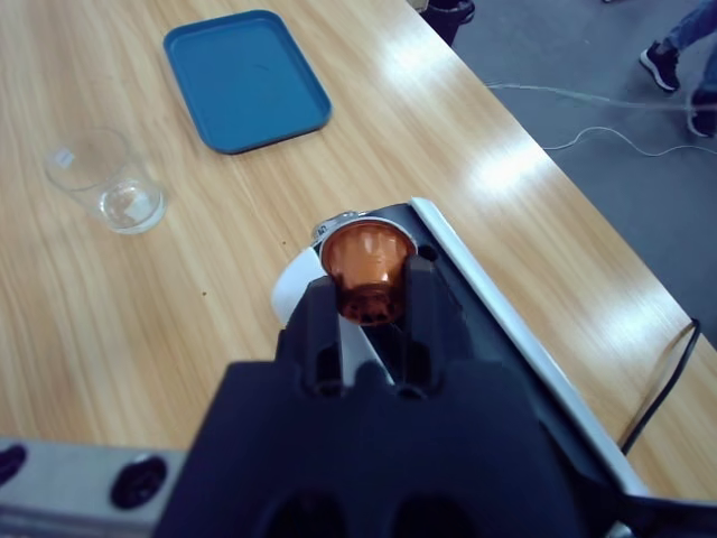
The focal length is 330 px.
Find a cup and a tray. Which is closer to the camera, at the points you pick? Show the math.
Cup: pixel (123, 204), depth ≈ 34.5 cm
Tray: pixel (252, 92), depth ≈ 44.0 cm
Depths: 34.5 < 44.0
Closer: cup
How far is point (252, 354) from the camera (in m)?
0.329
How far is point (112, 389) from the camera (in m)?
0.304
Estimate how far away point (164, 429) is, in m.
0.298
